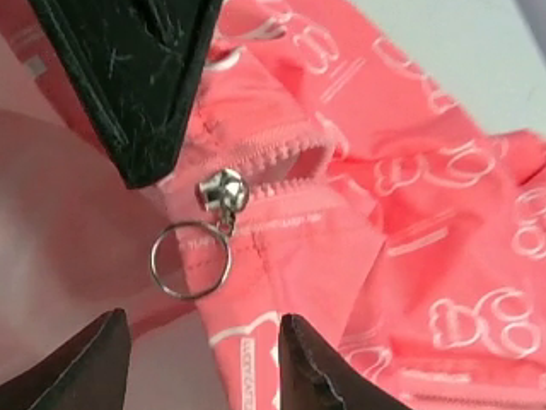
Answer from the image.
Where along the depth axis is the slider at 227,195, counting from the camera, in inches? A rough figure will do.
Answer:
7 in from the camera.
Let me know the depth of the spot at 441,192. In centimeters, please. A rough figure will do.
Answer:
39 cm, roughly.
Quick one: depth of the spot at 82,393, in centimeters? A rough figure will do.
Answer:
About 10 cm from the camera.
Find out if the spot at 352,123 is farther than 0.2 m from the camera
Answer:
yes
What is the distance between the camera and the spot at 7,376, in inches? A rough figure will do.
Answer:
11 in or so.
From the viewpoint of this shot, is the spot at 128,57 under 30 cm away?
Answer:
yes
